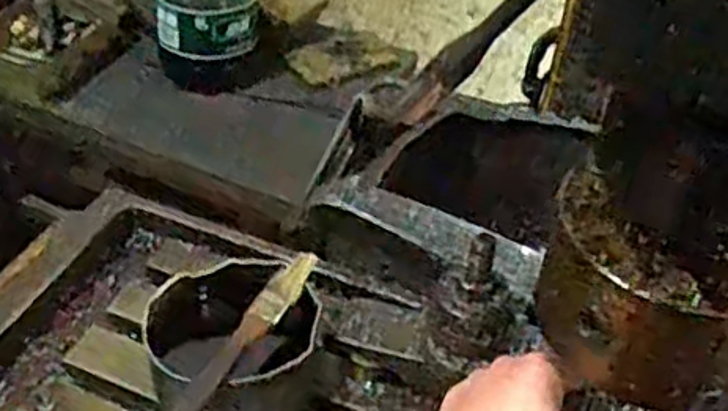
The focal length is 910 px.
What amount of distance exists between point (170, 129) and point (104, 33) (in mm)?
221

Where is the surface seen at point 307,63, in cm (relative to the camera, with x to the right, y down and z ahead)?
(-10.2, -25.4, 163.7)

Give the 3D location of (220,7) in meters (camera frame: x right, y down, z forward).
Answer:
(-0.243, -0.336, 1.543)

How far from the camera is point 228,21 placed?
1547 mm

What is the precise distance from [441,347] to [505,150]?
0.342 metres

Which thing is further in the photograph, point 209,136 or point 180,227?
point 209,136

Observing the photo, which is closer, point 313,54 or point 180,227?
point 180,227

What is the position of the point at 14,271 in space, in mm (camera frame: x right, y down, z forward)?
(-254, 48, 655)

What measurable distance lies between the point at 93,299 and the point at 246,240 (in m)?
0.129

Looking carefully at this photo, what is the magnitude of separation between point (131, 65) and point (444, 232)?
1116mm

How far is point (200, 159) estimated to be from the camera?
160.0cm

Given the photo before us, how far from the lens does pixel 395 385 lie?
1.954ft

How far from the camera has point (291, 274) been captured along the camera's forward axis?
1.903ft

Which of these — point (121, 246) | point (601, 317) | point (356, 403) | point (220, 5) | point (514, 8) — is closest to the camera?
point (514, 8)

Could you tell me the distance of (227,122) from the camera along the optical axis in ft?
5.271

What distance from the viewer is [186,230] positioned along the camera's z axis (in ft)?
2.356

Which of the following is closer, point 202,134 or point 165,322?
point 165,322

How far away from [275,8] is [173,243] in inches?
41.73

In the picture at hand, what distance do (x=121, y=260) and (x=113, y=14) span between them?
3.632 feet

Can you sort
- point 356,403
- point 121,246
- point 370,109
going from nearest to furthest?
point 356,403
point 121,246
point 370,109

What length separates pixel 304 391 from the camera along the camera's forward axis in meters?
0.588

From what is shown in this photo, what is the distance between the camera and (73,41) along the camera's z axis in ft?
5.261

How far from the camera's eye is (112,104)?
1.632 m
